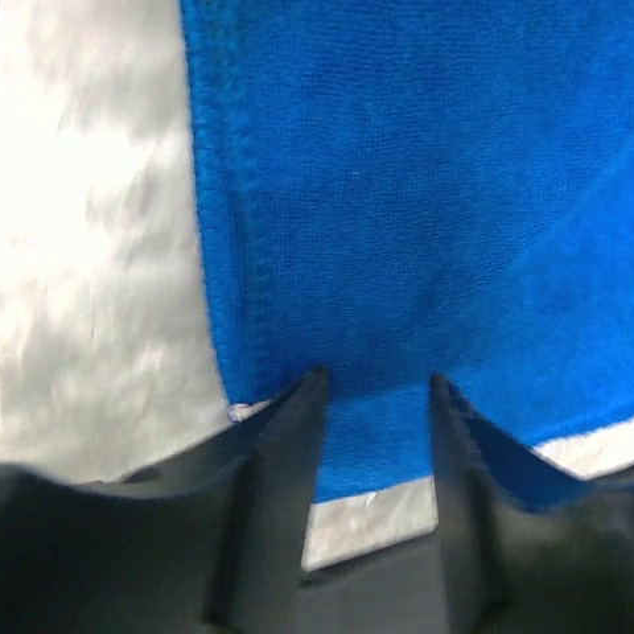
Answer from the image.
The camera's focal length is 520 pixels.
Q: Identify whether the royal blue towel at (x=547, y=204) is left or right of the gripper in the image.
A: right
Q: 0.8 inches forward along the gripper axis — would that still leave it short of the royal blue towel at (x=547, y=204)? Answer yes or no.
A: yes
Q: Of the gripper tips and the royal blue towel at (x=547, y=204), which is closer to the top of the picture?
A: the royal blue towel at (x=547, y=204)
